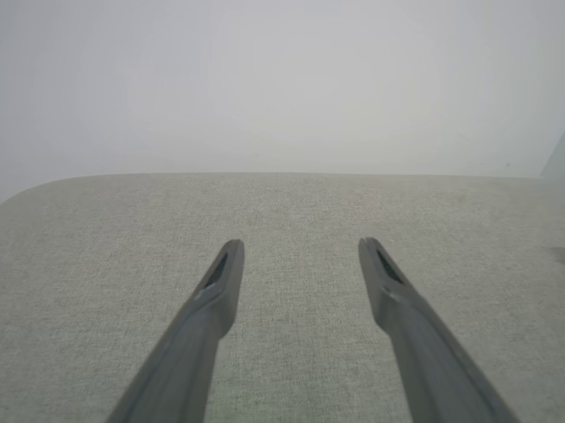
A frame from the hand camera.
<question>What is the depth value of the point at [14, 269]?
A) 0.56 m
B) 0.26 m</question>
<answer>B</answer>
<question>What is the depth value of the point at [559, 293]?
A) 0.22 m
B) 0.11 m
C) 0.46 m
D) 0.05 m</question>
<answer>A</answer>
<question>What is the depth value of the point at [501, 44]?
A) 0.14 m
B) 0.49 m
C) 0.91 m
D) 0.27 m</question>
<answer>B</answer>
